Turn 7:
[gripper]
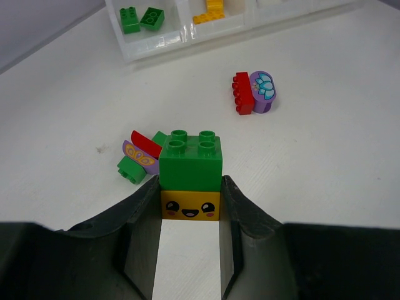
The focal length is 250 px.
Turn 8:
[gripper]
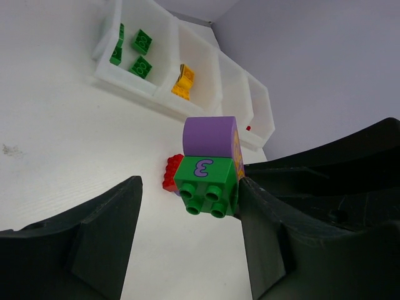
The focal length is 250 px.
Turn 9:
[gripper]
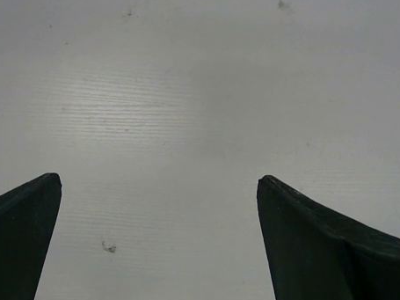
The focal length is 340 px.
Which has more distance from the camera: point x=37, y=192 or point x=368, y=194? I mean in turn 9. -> point x=368, y=194
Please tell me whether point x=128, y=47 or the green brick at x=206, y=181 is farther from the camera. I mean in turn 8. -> point x=128, y=47
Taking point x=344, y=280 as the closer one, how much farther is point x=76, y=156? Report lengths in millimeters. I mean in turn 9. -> 292 millimeters
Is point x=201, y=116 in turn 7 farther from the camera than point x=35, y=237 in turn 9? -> yes
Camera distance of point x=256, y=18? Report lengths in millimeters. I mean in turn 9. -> 428 millimeters
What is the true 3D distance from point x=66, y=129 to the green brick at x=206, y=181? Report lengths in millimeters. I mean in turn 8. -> 287 millimeters
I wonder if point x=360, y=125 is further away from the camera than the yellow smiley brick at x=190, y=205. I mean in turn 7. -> yes
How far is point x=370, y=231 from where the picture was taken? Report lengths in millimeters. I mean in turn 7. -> 34 millimeters
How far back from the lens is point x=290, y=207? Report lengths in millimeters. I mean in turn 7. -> 342 millimeters
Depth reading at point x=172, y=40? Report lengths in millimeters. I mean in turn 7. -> 420 millimeters
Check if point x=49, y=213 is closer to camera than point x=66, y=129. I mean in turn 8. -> yes
